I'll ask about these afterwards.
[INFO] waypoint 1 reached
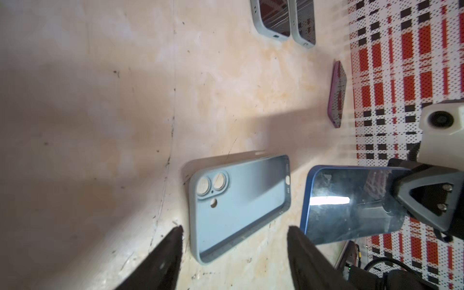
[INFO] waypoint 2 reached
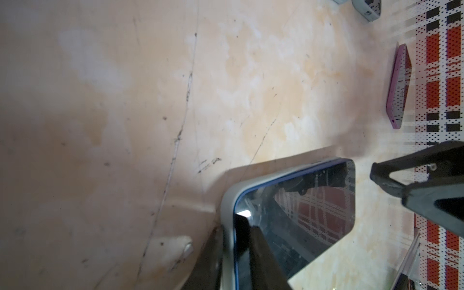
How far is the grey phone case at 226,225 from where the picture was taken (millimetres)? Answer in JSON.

{"estimate_mm": 91}

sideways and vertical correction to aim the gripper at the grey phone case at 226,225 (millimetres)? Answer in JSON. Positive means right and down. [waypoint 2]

{"right_mm": -4, "down_mm": -8}

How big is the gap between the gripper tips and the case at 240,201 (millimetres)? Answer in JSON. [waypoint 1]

{"estimate_mm": 80}

